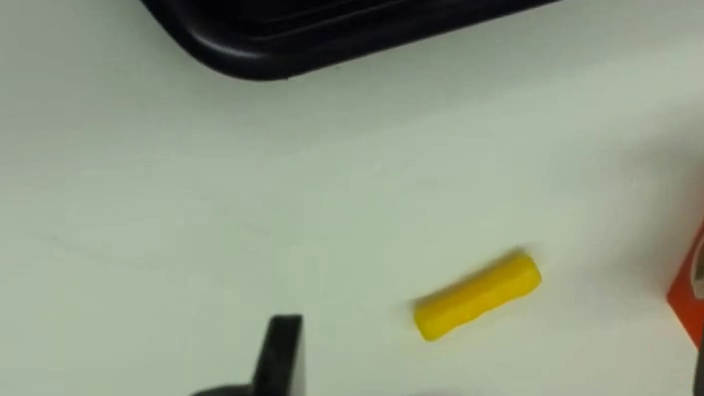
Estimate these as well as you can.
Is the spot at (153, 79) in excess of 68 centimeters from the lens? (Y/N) N.
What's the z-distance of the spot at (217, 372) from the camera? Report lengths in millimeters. 310 millimeters.
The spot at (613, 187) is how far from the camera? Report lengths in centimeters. 28.8 centimeters.
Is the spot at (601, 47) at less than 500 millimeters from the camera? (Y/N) Y.
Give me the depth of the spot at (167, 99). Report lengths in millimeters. 274 millimeters.
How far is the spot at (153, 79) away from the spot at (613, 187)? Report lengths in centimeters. 18.1 centimeters.
